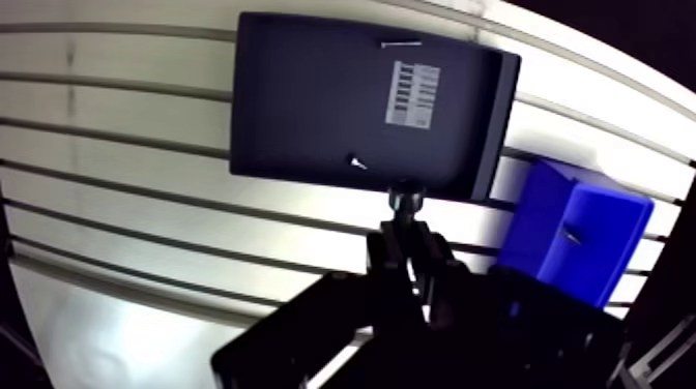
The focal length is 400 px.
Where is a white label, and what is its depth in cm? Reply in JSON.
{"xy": [413, 92], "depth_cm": 29.7}
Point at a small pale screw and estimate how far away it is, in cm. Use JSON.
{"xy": [355, 161], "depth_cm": 31.6}
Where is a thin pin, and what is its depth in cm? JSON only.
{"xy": [399, 43], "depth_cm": 27.7}
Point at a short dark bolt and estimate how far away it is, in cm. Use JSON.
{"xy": [406, 197], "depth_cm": 16.4}
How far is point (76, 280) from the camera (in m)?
0.381
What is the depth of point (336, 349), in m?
0.127
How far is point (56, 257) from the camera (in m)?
0.379
